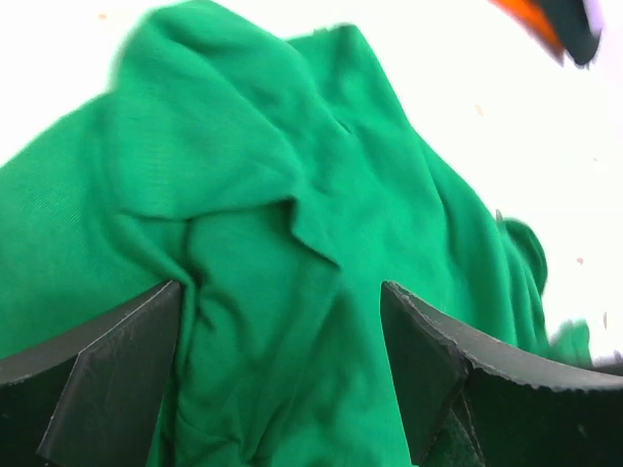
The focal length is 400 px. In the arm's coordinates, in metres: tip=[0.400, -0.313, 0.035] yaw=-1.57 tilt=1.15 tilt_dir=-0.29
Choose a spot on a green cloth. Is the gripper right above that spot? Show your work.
Green cloth: at (248, 165)
Spot straight below the gripper: (264, 292)
Gap right in the image ≈ -0.009 m
Gap up in the image ≈ 0.051 m
Image right, in the arm's axes = (cos(yaw), sin(yaw)) = (cos(-1.57), sin(-1.57)) = (0.001, -1.000)
Image up, in the arm's axes = (-sin(yaw), cos(yaw)) = (1.000, 0.001)
Move = gap right × image right + gap up × image up = -0.009 × (0.001, -1.000) + 0.051 × (1.000, 0.001) = (0.051, 0.009) m
Target = tip + move = (0.400, -0.313) + (0.051, 0.009) = (0.451, -0.304) m
Distance to move = √(0.051² + 0.009²) = 0.052 m
Lined up (within 0.02 m)? 0.052 ≥ 0.02, so no
